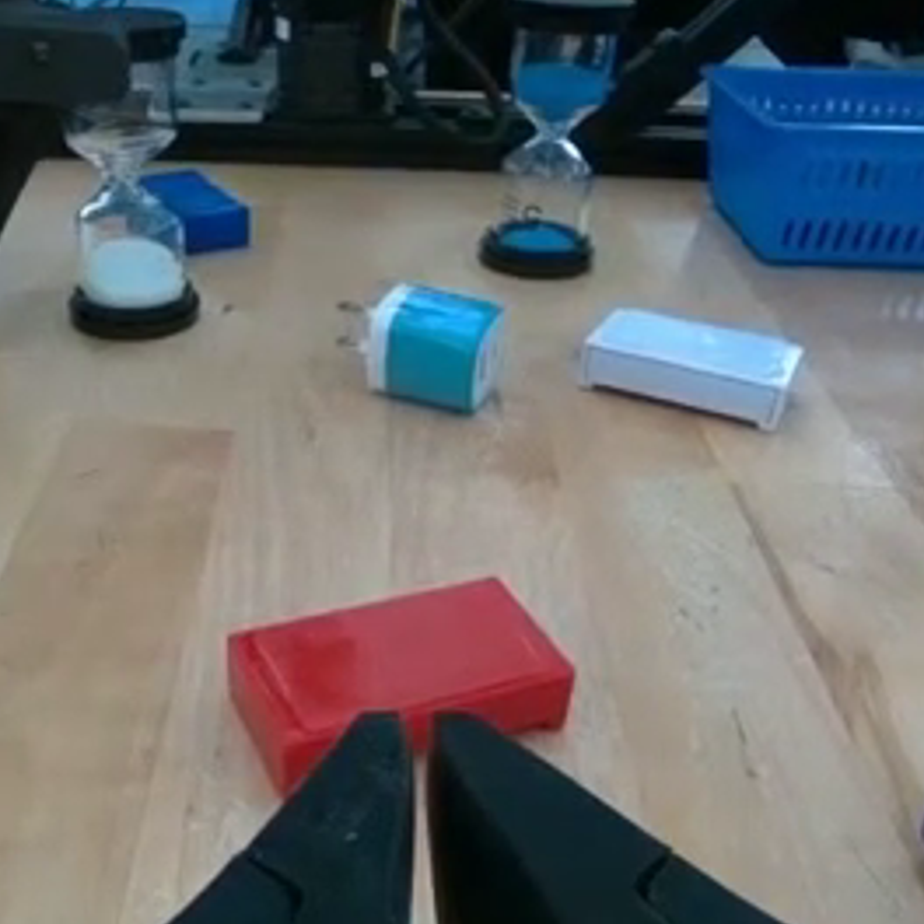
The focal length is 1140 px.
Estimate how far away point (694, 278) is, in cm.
44.5
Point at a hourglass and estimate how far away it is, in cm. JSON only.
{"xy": [568, 19], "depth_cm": 39.7}
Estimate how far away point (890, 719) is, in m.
0.23
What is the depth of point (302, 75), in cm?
56.5
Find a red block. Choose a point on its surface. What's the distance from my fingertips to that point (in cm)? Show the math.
Where the fingertips would meet: at (408, 749), depth ≈ 11.0 cm
Red block: at (439, 649), depth ≈ 22.7 cm
Forward = object depth - fingertip depth = 22.7 - 11.0 = 11.7 cm
Right of the fingertips ≈ 1.7 cm
Down from the fingertips ≈ 0.0 cm
Total distance = √(forward² + right² + down²) = √(11.7² + 1.7² + 0.0²) = 11.8 cm
